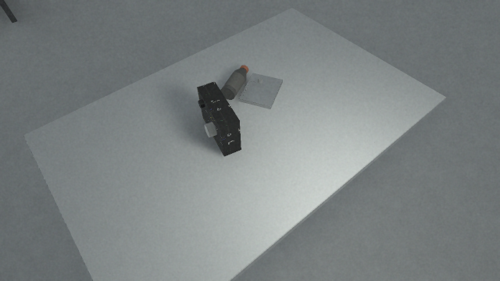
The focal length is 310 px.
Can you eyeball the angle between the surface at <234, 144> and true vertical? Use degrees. 0
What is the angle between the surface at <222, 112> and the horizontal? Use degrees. 0
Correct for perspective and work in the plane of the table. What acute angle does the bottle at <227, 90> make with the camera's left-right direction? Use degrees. 67
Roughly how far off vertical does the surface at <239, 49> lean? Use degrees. 90
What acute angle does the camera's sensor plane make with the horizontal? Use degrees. 38
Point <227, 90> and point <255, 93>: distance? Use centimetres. 9
